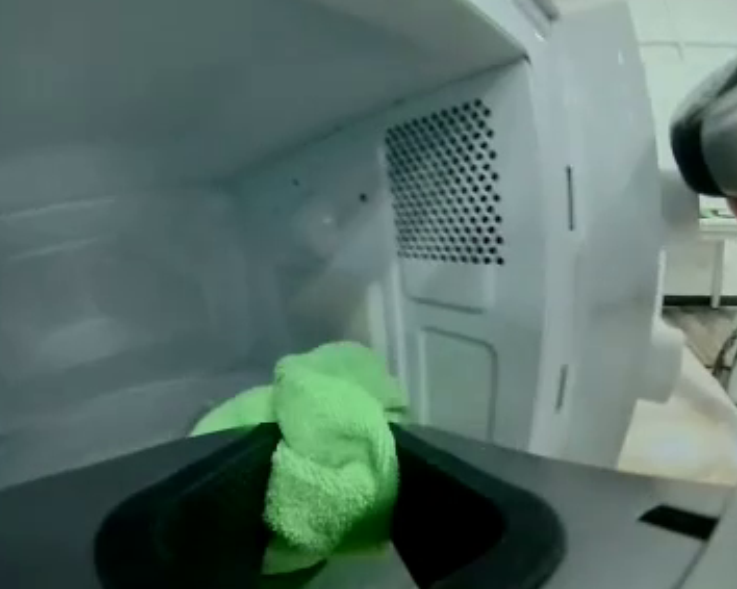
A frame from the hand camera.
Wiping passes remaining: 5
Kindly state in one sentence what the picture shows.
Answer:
The picture shows a gripper holding a green cloth inside what appears to be a microwave oven.
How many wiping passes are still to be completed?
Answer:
There are 5 wiping passes remaining.
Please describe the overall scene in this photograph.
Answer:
A gripper with dark jaws holds a bright green cloth inside a pale, box-like cavity that resembles the interior of a microwave oven. One side wall of the cavity has a panel of small round perforations. Beyond the opening on the right, part of a bright room and a dark and grey object are visible.
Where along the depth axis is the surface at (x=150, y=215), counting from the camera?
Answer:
22.5 centimeters
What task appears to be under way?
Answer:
Wiping the inside of a microwave.
